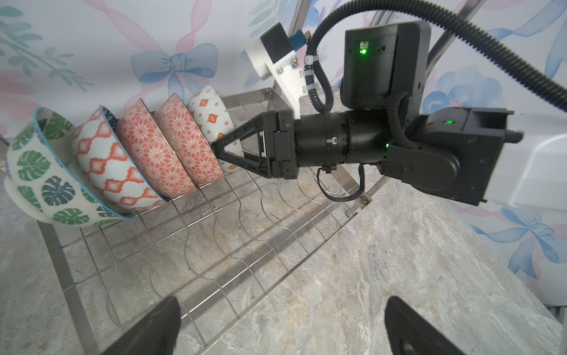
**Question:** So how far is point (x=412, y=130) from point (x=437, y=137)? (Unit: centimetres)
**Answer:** Approximately 2.4 centimetres.

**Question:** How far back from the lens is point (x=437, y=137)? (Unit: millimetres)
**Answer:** About 177 millimetres from the camera.

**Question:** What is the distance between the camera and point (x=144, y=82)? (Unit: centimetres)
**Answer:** The depth is 37.1 centimetres.

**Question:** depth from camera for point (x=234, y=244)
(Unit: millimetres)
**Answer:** 314 millimetres, roughly.

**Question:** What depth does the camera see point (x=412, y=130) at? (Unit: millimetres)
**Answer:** 197 millimetres from the camera.

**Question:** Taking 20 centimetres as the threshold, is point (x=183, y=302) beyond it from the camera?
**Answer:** Yes.

